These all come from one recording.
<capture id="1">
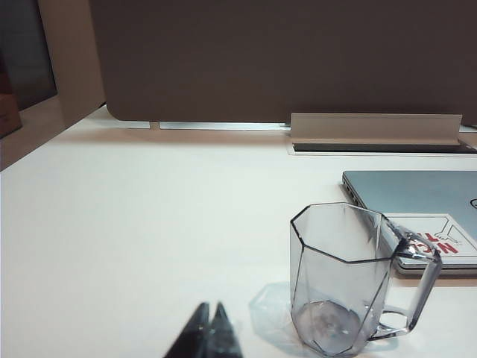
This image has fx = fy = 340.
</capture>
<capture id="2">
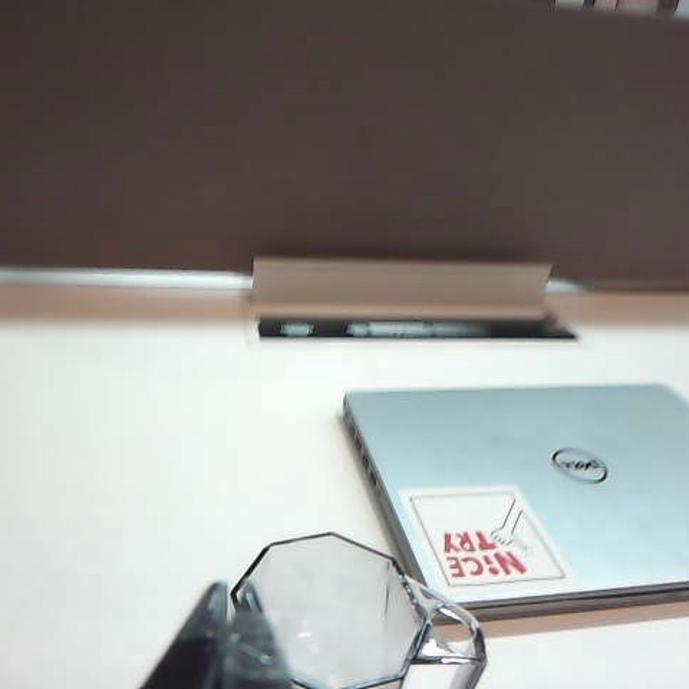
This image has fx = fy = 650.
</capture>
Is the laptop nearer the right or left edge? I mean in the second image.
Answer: Right
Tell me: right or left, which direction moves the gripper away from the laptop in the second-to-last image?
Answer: Left
